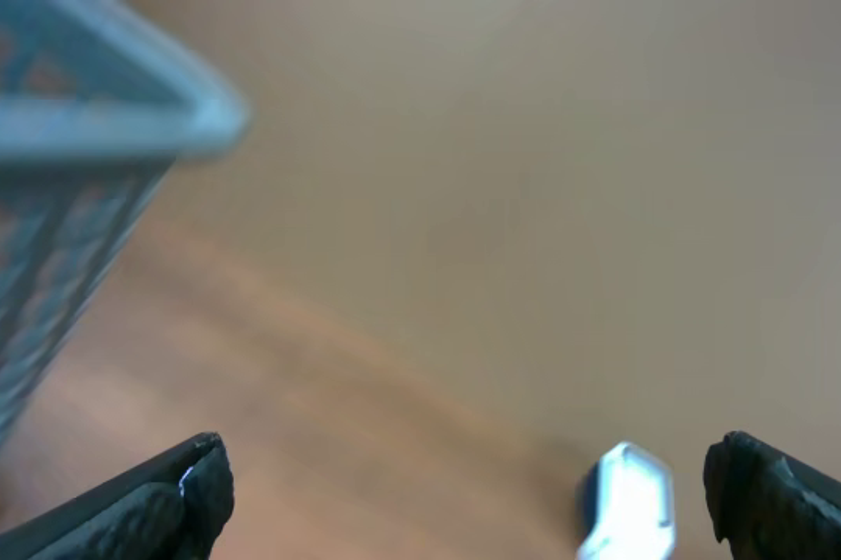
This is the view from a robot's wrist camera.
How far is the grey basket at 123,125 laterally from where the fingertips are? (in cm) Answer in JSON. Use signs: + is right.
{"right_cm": -12}
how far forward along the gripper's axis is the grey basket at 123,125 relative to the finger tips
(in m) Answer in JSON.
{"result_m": 0.11}
